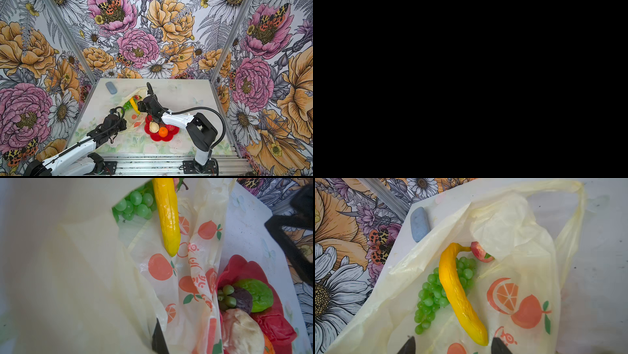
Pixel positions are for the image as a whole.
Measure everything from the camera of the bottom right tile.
Query: Want to know: the strawberry at pixel (x=480, y=253) or the yellow banana at pixel (x=460, y=293), nearer the gripper tips?
Result: The yellow banana.
